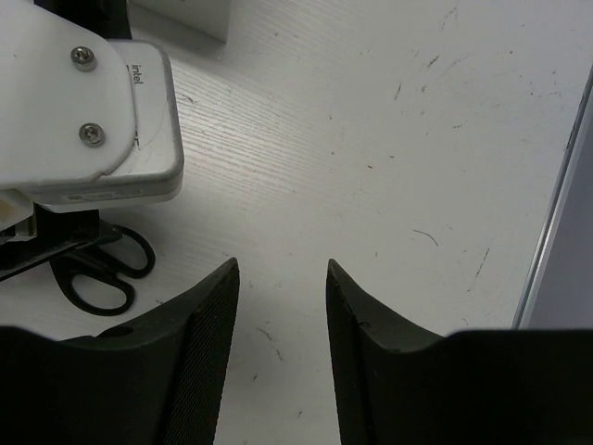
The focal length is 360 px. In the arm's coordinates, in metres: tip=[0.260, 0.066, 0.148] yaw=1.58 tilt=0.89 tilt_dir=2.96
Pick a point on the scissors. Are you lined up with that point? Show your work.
Scissors: at (89, 261)
Spot straight below the gripper: (248, 246)
Gap right in the picture: about -0.112 m
Gap up in the picture: about -0.010 m
Picture right, in the arm's axes = (cos(yaw), sin(yaw)) = (cos(1.58), sin(1.58)) = (-0.009, 1.000)
Picture up, in the arm's axes = (-sin(yaw), cos(yaw)) = (-1.000, -0.009)
Move = gap right * picture right + gap up * picture up = -0.112 * (-0.009, 1.000) + (-0.010) * (-1.000, -0.009) = (0.011, -0.112) m
New position = tip + move = (0.260, 0.066) + (0.011, -0.112) = (0.271, -0.046) m
Length of the move = sqrt(0.011^2 + (-0.112)^2) = 0.113 m
Lined up (within 0.02 m)? 0.113 >= 0.02, so no
